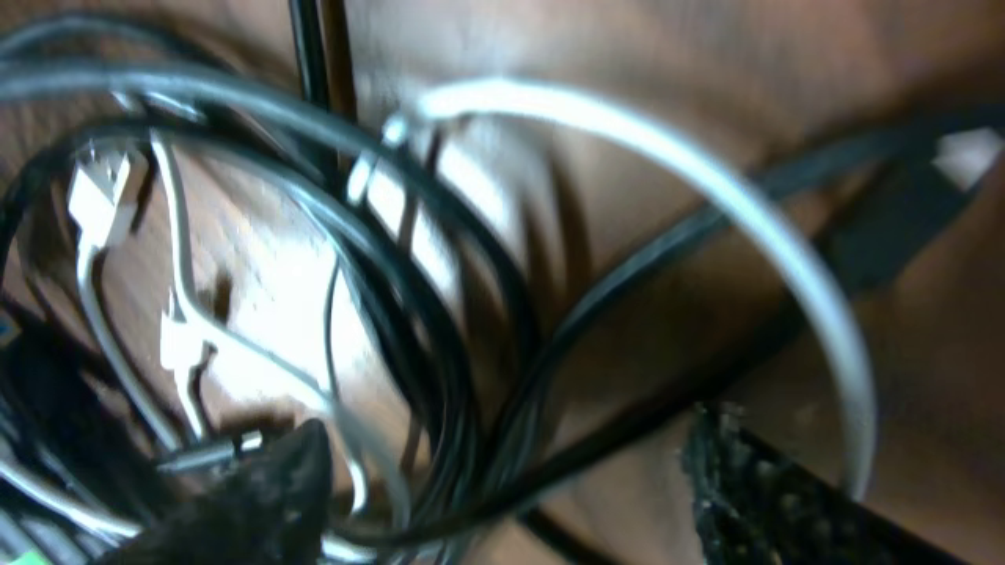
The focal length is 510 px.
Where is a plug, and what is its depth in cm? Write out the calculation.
Position in the image: (105, 181)
Edge pixels: (71, 186), (136, 205)
Span in pixels = √((136 - 71)² + (205 - 186)²) = 68 px
Physical span ≈ 1.5 cm
Distance from the camera = focal length × physical span / span in pixels = 510 × 1.5 / 68 = 11.2 cm
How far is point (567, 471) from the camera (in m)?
0.105
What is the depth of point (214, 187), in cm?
10.9
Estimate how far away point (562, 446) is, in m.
0.106
